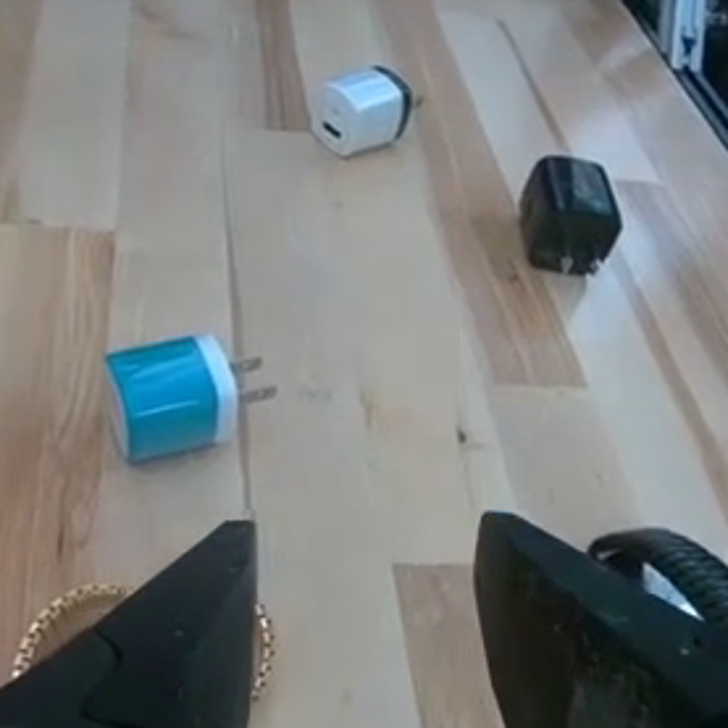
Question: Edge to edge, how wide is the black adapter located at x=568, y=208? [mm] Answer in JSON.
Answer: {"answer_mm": 40}

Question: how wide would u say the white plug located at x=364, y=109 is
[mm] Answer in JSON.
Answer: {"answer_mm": 46}

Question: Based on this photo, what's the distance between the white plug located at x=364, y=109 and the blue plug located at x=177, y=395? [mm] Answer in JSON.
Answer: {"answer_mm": 186}

